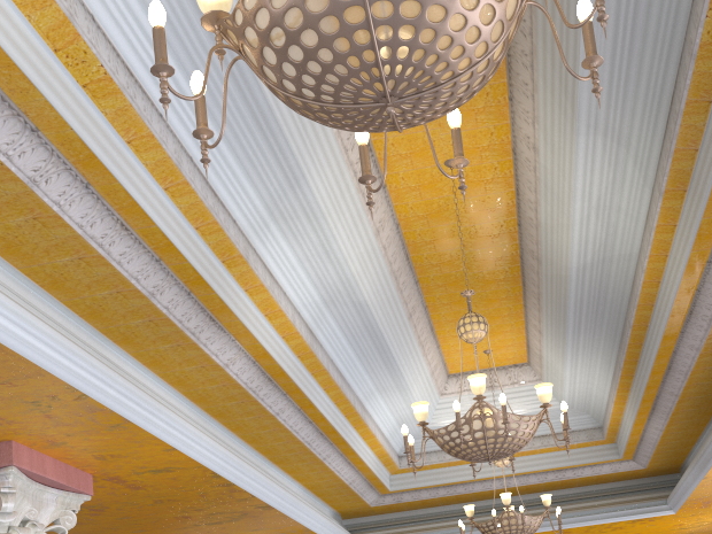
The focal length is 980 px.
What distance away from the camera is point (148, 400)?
19.5ft

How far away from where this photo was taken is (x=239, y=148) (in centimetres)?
563

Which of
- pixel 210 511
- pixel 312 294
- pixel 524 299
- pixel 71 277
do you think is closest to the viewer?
pixel 71 277

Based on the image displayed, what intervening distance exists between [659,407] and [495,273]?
6.90 ft

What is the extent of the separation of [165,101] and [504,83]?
4036 millimetres

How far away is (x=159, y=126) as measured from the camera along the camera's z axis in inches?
195

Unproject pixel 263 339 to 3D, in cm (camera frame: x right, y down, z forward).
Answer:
(-63, 49, 682)

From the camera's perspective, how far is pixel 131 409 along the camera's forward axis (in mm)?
5794

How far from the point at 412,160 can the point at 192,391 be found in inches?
88.0

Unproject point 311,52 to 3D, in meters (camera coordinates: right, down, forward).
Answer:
(-0.09, -0.46, 2.43)

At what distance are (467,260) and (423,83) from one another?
598 cm

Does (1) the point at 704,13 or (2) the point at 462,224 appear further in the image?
(2) the point at 462,224

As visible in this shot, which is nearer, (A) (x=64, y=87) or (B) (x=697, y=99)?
(A) (x=64, y=87)

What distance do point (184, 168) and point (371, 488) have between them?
6.87m

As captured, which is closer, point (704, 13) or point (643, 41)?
point (704, 13)

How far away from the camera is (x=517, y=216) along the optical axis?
7758mm

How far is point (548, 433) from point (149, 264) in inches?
278

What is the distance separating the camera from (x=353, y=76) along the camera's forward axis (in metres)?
2.45

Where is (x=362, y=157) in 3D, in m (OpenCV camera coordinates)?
(0.02, -0.30, 3.05)

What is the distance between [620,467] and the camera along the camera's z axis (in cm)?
1148

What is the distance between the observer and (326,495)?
11023 mm

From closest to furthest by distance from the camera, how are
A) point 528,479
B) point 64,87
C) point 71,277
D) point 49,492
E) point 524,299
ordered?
1. point 64,87
2. point 71,277
3. point 49,492
4. point 524,299
5. point 528,479

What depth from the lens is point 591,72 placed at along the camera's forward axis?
8.52ft
